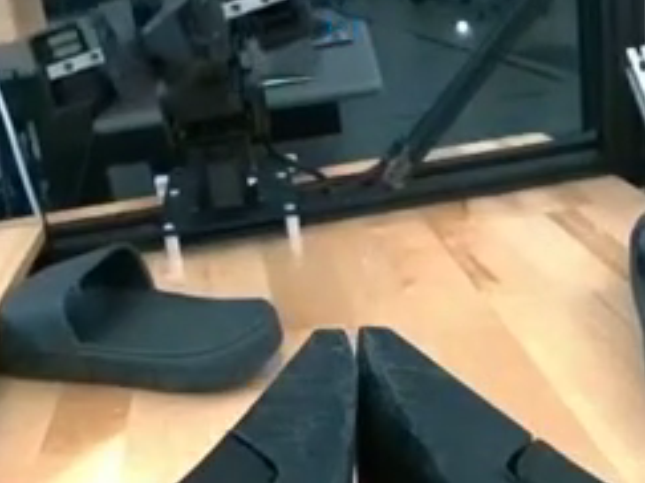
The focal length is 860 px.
1. What is the distance between the camera and the spot at pixel 280,213 (centimeters)? Round it. Just the number.
76
2. Measure the straight-line distance from the spot at pixel 399,309 to the spot at pixel 17,54. Measure in centimeters. Round it. Just the number.
80
3. I need to know which of the spot at pixel 303,126 and the spot at pixel 91,75 is farther from the camera.
spot at pixel 303,126
